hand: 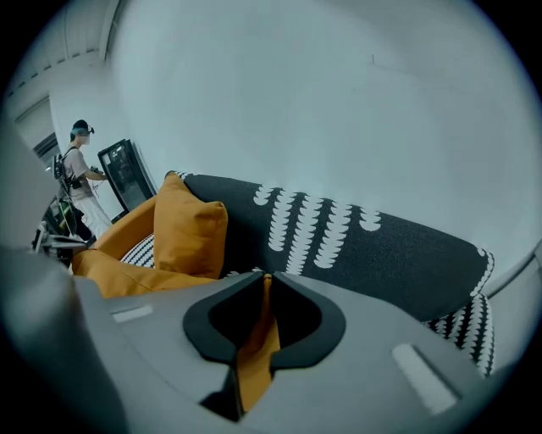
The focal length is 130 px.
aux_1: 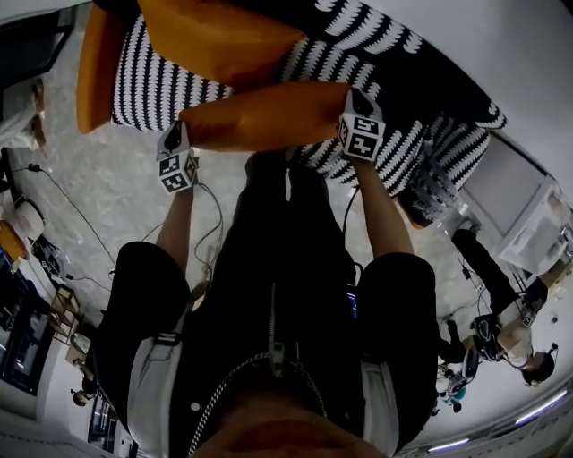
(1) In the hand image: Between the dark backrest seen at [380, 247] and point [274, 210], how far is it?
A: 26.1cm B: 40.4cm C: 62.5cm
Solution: A
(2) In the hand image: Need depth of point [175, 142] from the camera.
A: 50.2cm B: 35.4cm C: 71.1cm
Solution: A
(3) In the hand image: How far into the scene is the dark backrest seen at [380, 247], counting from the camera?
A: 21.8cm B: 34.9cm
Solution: A
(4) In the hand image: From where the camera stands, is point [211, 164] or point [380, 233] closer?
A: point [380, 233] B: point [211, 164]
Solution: A
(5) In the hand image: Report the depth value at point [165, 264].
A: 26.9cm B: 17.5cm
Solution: A
